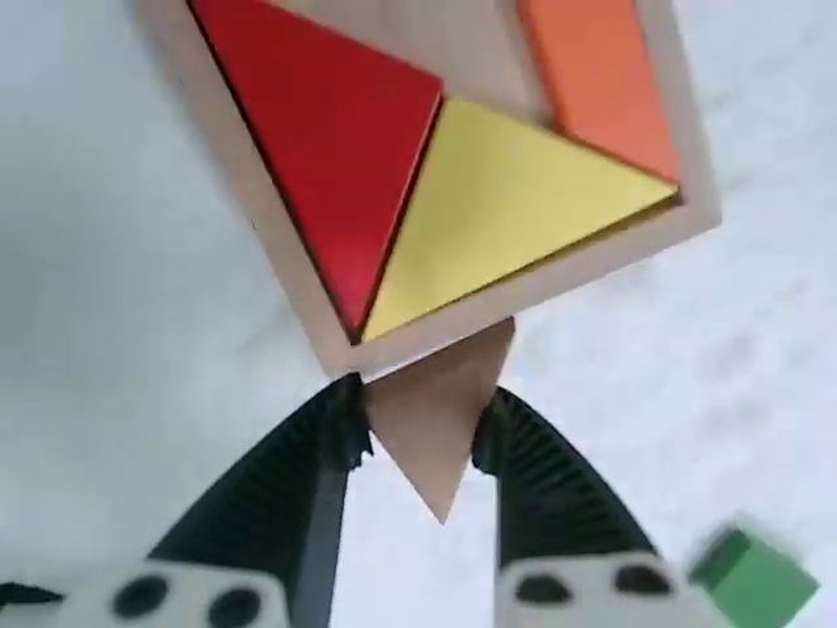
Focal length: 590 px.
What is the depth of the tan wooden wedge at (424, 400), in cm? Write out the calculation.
Actual size ≈ 2.5 cm
Edges: (374, 382), (478, 420)
Apparent size = √((478 - 374)² + (420 - 382)²) = 111 px
Distance = focal length × actual size / apparent size = 590 × 2.5 / 111 = 13.3 cm
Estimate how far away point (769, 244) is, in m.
0.177
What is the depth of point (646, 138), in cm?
15.6
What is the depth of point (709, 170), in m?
0.162
